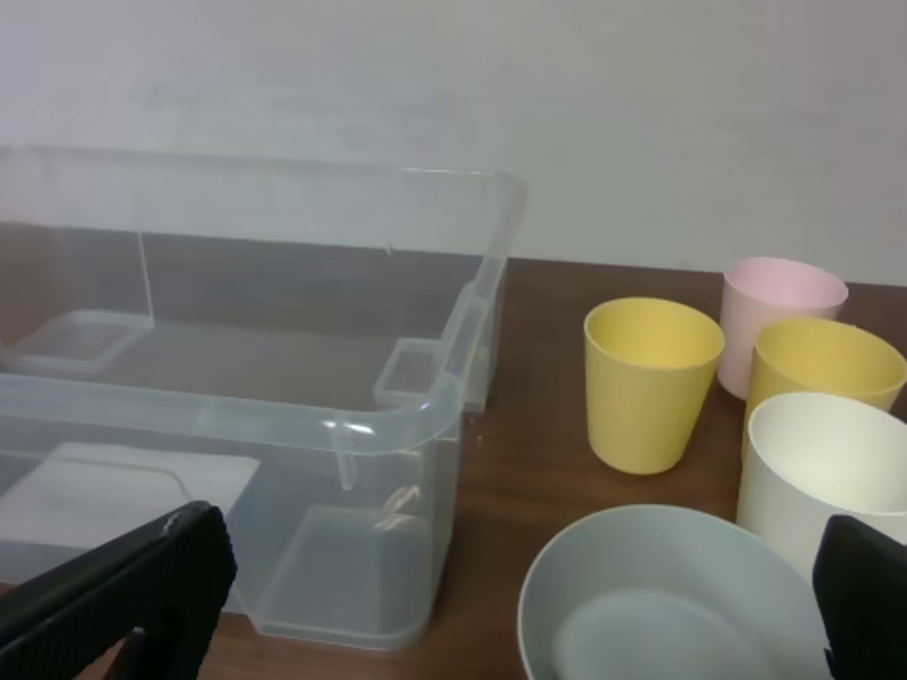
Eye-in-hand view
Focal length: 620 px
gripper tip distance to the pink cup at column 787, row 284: 38.3 centimeters
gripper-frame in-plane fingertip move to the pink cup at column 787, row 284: right 18.6 centimeters, down 7.0 centimeters
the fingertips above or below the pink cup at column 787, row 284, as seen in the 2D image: below
